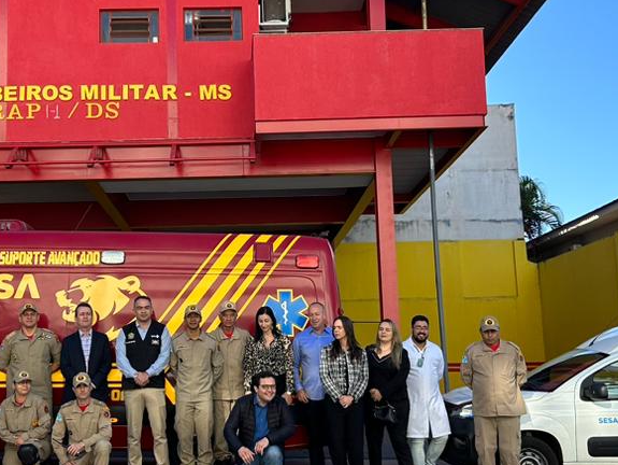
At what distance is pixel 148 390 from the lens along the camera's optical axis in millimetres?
9655

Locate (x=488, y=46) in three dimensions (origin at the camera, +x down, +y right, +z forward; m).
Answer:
(-3.29, 3.16, 17.23)

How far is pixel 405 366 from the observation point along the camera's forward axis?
970 cm

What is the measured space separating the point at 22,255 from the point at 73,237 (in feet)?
1.92

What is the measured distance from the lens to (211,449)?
32.0 ft

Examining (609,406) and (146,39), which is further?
(146,39)

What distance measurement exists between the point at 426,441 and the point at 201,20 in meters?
7.98

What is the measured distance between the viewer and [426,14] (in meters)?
15.1

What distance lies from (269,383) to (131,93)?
277 inches

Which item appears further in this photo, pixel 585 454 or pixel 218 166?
pixel 218 166

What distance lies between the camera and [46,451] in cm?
928

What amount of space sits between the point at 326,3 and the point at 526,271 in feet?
32.0

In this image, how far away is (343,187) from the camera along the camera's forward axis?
1763cm

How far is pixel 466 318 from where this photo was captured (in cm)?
2338

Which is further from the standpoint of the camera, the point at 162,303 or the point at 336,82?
the point at 336,82

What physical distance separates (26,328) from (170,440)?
196 cm

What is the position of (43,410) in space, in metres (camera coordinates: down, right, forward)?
(1.72, -2.58, 9.34)

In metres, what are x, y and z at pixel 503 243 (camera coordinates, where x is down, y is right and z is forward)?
(0.25, 4.65, 23.68)

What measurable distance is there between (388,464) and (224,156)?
17.0ft

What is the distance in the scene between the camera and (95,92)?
14.7 metres

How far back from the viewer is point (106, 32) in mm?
15003
